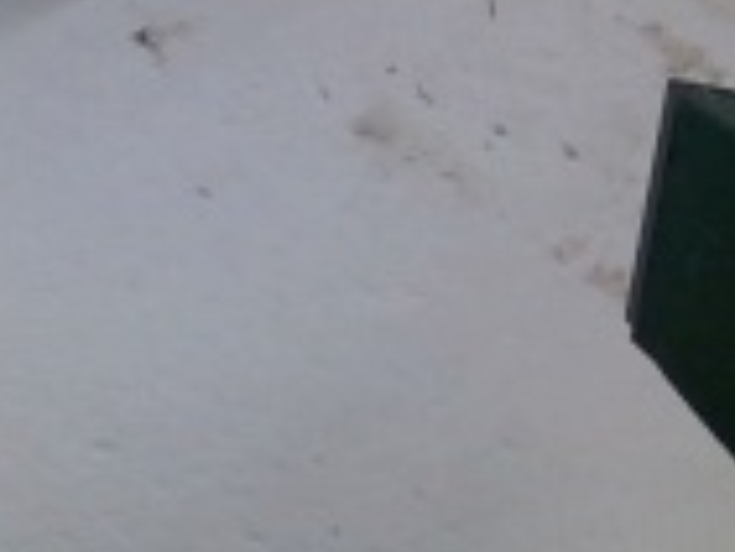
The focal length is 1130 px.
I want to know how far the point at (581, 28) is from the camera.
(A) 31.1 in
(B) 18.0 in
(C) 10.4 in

C

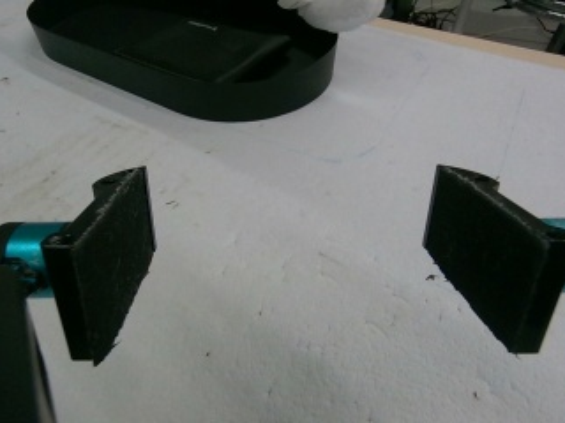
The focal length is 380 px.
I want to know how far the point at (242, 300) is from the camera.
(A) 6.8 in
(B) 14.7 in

A

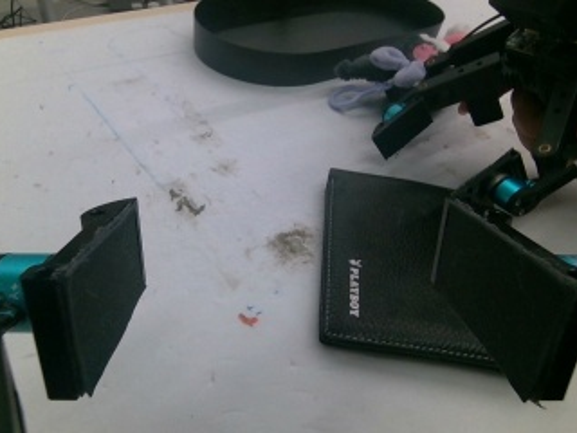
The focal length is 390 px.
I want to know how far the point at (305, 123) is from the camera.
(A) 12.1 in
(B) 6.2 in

A

